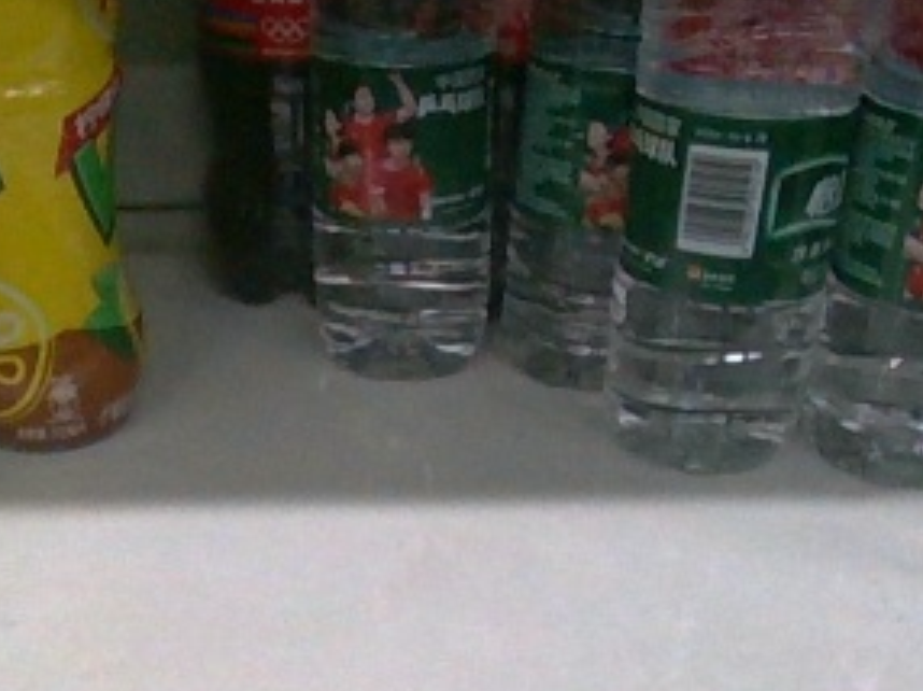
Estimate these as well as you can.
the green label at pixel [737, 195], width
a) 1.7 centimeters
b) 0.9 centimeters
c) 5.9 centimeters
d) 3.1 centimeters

c) 5.9 centimeters

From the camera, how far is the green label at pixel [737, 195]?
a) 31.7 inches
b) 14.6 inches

b) 14.6 inches

